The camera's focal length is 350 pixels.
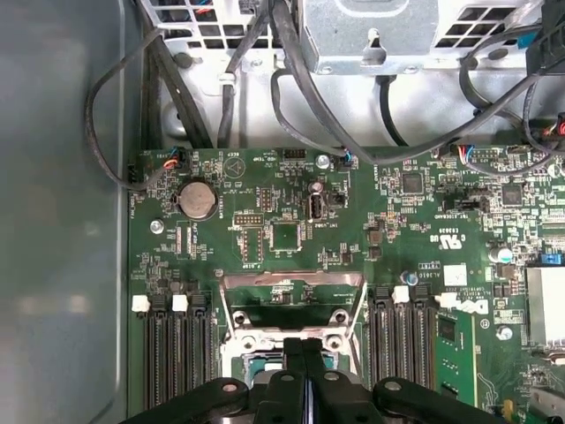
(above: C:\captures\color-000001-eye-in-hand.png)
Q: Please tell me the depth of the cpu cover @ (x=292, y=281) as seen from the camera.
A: Somewhere near 19.6 cm.
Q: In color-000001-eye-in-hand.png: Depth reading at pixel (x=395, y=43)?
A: Its depth is about 12.1 cm.
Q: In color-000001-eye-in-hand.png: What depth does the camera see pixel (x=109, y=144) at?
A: I'd say 18.2 cm.
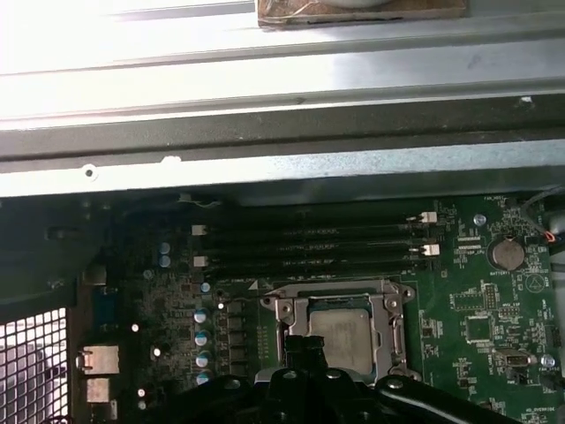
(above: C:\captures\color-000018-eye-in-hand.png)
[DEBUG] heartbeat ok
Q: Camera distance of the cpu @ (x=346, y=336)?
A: 22.5 cm from the camera.
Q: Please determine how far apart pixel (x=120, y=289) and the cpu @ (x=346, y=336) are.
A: About 15.7 cm, straight-line.
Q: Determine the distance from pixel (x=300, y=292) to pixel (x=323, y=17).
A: Around 20.8 cm, point to point.
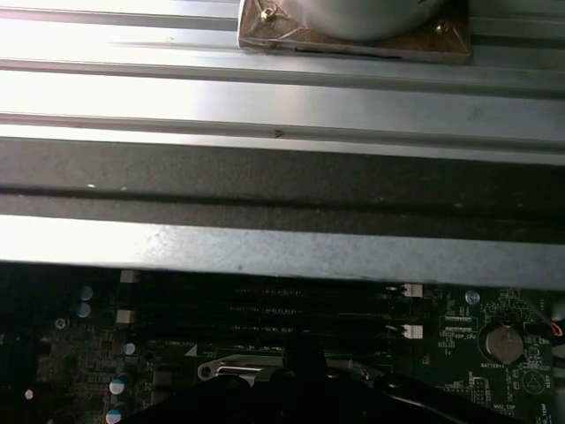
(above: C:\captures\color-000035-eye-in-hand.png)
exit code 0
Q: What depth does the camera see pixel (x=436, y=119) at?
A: 23.7 cm from the camera.
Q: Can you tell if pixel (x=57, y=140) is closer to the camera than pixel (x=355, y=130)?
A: Yes
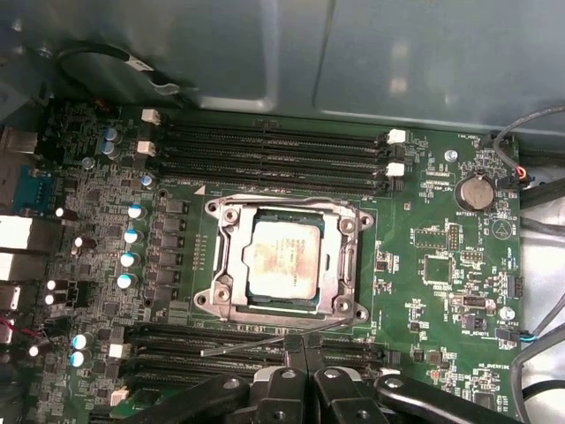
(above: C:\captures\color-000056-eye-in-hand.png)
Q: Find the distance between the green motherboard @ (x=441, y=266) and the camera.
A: The green motherboard @ (x=441, y=266) sits about 21.1 cm away.
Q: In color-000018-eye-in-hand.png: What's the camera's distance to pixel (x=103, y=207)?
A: Approximately 19.2 cm.
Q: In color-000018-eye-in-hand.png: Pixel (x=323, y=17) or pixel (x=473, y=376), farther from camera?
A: I'd go with pixel (x=323, y=17).
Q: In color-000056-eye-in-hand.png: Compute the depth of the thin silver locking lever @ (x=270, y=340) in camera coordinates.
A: Close to 20.1 cm.
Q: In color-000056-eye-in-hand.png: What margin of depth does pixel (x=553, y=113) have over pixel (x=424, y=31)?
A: Around 5.5 cm deeper.
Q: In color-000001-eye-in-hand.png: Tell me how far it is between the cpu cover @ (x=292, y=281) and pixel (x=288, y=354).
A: It comes to 6.3 cm.
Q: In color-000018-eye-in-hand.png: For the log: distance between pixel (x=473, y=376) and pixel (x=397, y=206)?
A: roughly 12.2 cm
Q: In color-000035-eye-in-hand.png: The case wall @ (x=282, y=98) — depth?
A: 23.9 cm.
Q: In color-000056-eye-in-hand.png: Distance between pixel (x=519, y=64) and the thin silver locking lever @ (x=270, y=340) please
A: 18.5 cm or so.
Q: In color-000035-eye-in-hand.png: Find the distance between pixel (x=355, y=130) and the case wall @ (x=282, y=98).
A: The distance is about 5.4 cm.
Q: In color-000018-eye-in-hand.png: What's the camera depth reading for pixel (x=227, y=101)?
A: I'd estimate 27.4 cm.
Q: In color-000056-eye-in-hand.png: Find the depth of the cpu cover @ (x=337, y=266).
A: Its depth is about 20.4 cm.
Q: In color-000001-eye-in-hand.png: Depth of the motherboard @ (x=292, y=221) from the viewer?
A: 19.9 cm, roughly.
